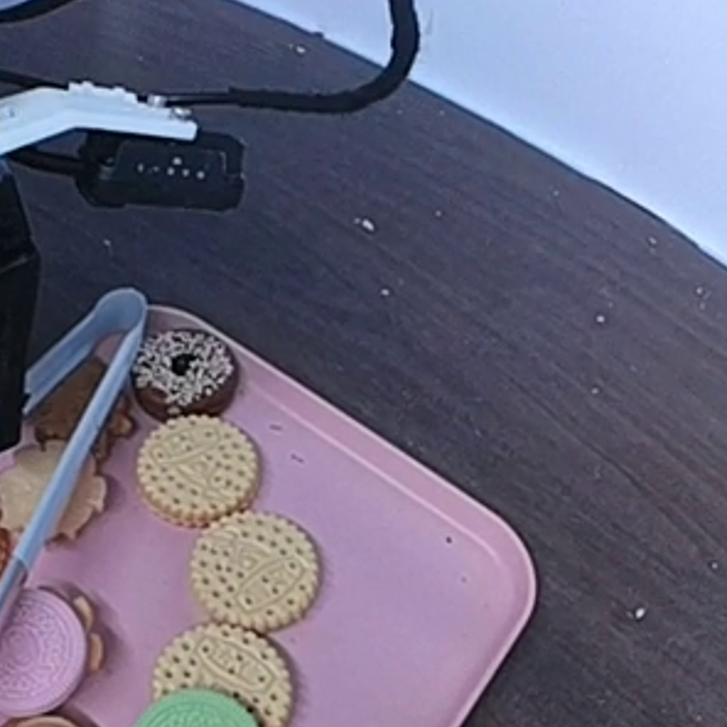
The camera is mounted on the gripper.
I'm curious how wide the tan ridged cookie near (x=197, y=460) is.
=> 47 millimetres.
What's the camera's distance to the pink tray near (x=426, y=595)?
=> 316 millimetres.
I'd like the distance from the camera to the tan ridged cookie near (x=197, y=460).
=> 322 millimetres.
